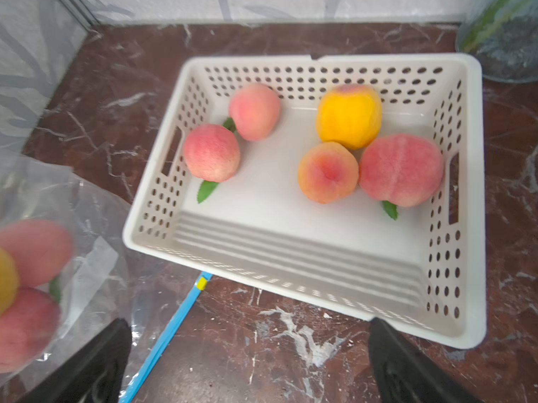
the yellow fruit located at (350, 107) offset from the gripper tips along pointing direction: 8.7 in.
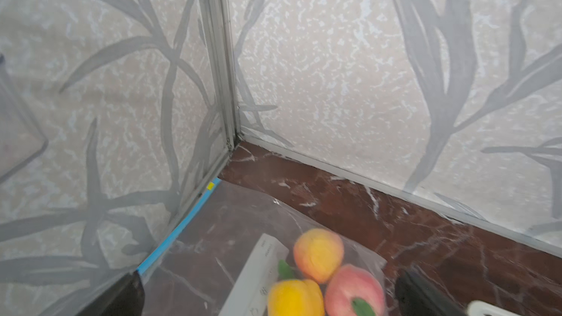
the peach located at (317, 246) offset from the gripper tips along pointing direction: 7.6 in.
